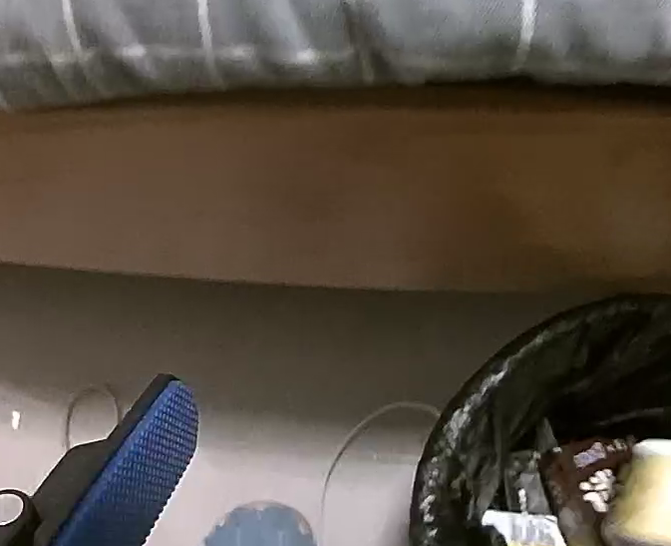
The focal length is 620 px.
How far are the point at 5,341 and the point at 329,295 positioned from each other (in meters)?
0.407

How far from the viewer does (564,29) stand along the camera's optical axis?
149 mm

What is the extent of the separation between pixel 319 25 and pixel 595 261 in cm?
21.4

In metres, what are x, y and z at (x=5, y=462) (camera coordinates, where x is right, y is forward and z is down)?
(-0.384, 0.609, 0.220)

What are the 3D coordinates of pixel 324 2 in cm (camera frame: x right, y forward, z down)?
(-0.5, 15.9, -7.5)

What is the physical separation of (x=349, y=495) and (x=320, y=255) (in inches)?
12.25

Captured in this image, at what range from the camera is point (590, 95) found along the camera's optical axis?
0.204 metres

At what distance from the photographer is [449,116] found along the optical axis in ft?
0.710

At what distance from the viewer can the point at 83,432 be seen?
0.612m

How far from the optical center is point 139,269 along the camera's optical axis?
0.389 metres

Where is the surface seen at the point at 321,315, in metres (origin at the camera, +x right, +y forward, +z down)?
(-0.015, 0.633, 0.044)

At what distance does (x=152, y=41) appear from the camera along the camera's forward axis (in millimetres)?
178

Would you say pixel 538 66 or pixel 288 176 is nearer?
pixel 538 66

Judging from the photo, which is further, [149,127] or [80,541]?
[149,127]

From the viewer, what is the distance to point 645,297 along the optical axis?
33.4 cm

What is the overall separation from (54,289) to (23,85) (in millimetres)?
551

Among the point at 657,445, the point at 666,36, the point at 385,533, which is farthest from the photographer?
the point at 385,533

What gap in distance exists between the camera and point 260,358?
24.49 inches

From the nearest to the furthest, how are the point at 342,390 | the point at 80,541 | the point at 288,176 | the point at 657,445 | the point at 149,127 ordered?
the point at 80,541, the point at 149,127, the point at 288,176, the point at 657,445, the point at 342,390

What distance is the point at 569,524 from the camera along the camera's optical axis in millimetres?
452

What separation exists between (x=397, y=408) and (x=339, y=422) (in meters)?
0.058

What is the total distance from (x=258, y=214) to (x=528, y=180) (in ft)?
0.430

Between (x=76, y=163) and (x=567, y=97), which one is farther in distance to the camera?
(x=76, y=163)
